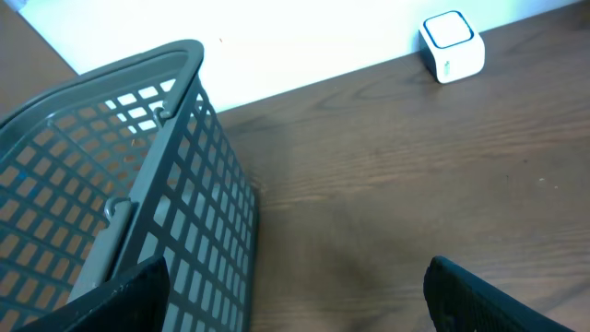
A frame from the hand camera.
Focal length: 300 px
In this wrist-cam shot, is the large grey plastic basket seen at (120, 128) on the left or the right side of the fingers? Tell me briefly. -> Hmm, left.
How much more forward travel do the fingers need to be level with the large grey plastic basket seen at (120, 128)? A rough figure will do. Tell me briefly. -> Still 348 millimetres.
